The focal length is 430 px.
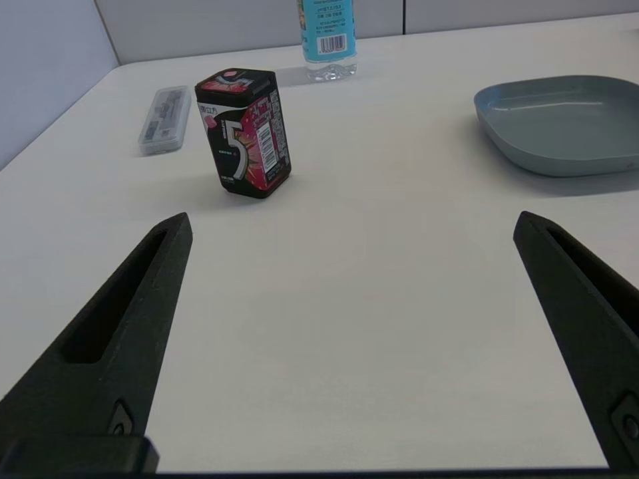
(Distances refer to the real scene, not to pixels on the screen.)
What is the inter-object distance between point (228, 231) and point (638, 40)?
0.518 meters

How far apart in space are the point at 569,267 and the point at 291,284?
0.171 metres

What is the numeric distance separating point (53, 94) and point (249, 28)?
10.27 inches

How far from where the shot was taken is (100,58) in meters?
0.576

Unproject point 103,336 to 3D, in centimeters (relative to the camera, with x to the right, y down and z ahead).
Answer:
(-4.2, 1.9, 8.3)

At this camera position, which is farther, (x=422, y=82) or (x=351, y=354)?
(x=422, y=82)

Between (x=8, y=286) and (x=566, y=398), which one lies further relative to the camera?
(x=8, y=286)

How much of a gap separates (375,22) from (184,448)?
0.569 m

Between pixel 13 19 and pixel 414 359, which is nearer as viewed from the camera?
pixel 414 359

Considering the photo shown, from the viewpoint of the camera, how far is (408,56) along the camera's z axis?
0.517 metres

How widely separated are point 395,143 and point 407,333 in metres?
0.195

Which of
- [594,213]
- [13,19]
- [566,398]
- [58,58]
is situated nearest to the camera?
[566,398]

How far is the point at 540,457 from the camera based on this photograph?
16.2 cm

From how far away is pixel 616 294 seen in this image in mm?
87

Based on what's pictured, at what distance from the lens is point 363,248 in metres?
0.266

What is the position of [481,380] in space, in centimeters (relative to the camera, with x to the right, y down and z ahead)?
(7.3, 6.3, 18.9)

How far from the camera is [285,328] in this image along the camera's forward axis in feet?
0.737

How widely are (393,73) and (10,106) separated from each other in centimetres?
39.2

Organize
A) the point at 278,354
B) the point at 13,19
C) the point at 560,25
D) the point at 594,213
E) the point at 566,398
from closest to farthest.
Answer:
the point at 566,398
the point at 278,354
the point at 594,213
the point at 13,19
the point at 560,25

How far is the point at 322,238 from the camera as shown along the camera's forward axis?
277 mm

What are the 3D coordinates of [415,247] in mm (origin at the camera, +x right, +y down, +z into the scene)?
(59, 5, 260)

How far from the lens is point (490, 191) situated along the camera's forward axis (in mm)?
295

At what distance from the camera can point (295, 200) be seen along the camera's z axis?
1.023 feet
